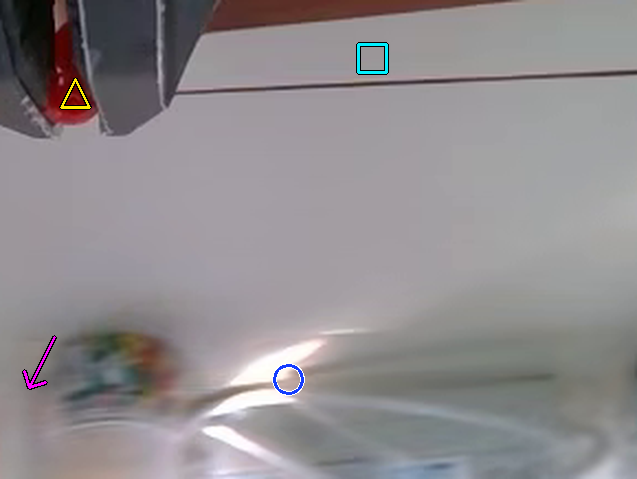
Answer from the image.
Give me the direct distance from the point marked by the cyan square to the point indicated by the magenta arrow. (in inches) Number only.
10.0
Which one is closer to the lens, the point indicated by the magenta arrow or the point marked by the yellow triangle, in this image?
point marked by the yellow triangle
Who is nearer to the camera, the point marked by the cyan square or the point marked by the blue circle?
point marked by the cyan square
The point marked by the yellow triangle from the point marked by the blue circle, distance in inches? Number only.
13.4
